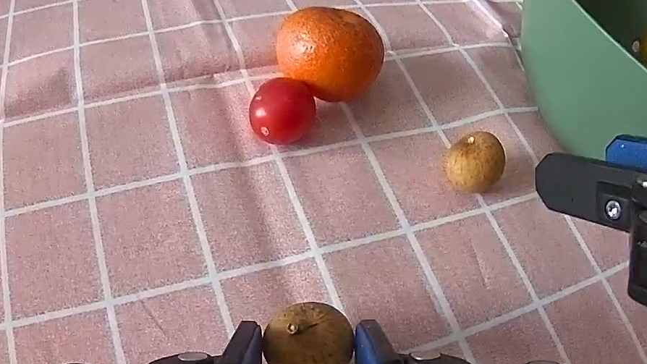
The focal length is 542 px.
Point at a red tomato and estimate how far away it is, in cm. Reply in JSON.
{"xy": [283, 110], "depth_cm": 21.1}
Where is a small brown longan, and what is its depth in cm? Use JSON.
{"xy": [308, 356], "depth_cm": 14.6}
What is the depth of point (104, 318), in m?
0.17
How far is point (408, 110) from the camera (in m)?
0.25
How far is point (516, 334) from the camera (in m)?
0.19
